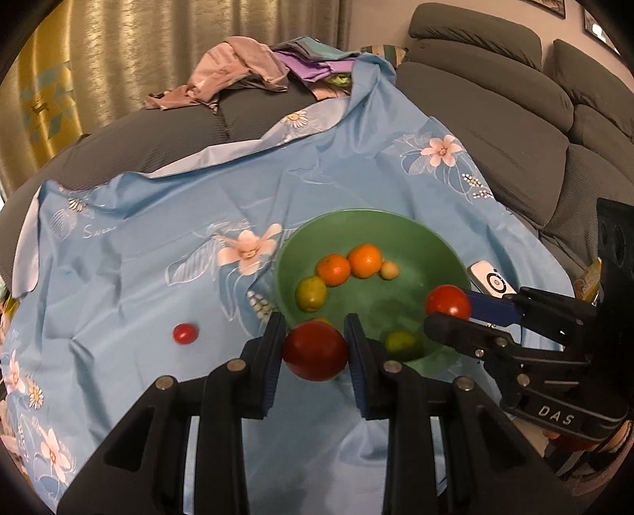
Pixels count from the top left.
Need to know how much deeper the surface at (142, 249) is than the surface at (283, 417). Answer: 14.7 centimetres
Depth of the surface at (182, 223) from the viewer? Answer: 38.8 centimetres
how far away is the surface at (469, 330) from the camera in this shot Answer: 10.5 centimetres
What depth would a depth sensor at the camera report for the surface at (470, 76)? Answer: 54.4 centimetres
